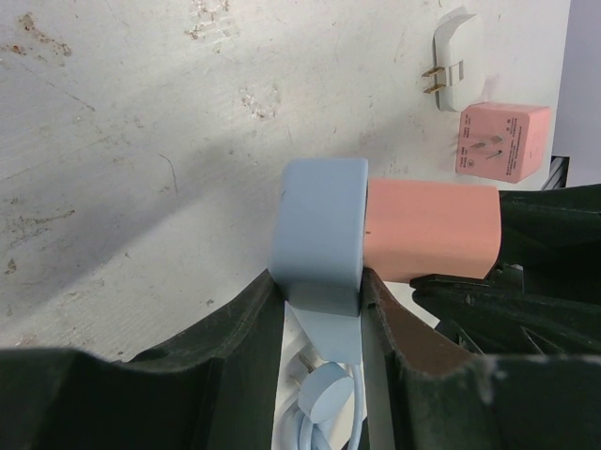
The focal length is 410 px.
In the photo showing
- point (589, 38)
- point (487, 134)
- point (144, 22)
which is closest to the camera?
point (144, 22)

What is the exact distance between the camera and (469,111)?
339mm

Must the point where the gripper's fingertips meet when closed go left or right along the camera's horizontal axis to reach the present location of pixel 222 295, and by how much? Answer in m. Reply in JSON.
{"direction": "left", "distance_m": 0.048}

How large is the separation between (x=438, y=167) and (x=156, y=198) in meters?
0.250

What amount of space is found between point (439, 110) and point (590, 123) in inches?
17.74

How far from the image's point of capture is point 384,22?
248 mm

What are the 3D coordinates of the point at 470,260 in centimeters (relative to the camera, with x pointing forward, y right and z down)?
(12.8, 5.5, 1.1)

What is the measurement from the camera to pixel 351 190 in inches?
4.87

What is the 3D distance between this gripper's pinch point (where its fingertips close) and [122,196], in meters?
0.085

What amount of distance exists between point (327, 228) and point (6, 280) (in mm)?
113

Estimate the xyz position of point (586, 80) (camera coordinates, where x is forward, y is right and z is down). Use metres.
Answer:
(0.573, 0.430, -0.219)

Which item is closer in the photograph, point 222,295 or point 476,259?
point 476,259

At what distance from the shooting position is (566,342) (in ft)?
0.417

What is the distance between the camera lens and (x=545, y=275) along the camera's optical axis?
0.581 ft

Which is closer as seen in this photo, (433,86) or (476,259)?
(476,259)

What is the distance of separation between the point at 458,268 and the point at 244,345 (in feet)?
0.276

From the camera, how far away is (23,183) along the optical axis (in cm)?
14.3

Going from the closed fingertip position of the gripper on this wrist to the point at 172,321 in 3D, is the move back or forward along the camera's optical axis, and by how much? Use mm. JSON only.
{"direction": "forward", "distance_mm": 48}

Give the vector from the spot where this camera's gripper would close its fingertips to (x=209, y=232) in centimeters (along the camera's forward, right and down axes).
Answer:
(5.0, -5.1, -1.5)

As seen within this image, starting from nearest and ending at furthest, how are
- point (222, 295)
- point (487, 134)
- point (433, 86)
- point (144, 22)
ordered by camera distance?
point (144, 22)
point (222, 295)
point (433, 86)
point (487, 134)

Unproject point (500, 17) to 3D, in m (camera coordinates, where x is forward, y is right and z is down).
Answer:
(0.358, 0.183, -0.191)

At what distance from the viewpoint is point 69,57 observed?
143 millimetres

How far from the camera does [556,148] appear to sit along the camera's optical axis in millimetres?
660

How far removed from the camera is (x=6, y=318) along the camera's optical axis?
0.149m

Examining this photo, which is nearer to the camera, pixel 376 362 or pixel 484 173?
pixel 376 362

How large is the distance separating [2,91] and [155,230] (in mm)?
70

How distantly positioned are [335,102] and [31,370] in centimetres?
22.2
